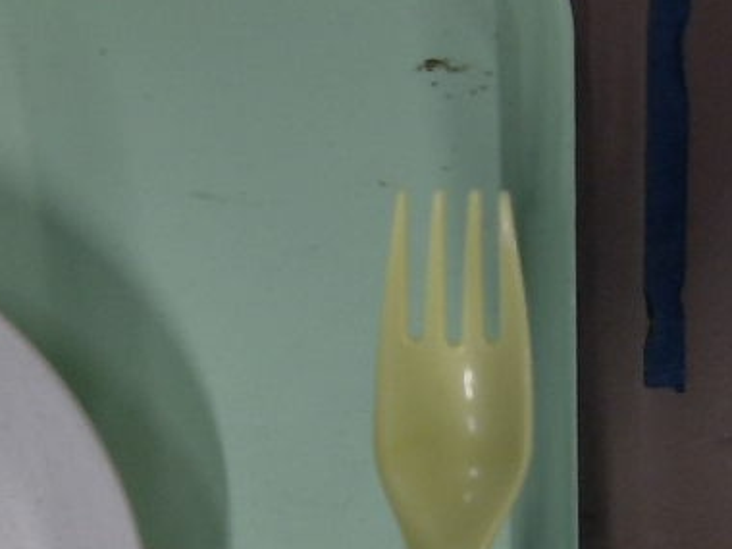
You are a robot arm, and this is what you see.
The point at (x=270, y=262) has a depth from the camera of 21.6 cm.
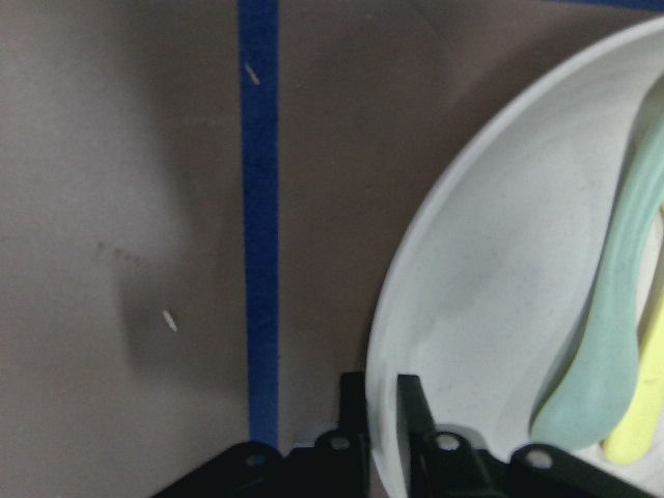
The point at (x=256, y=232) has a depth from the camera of 14.0 cm.
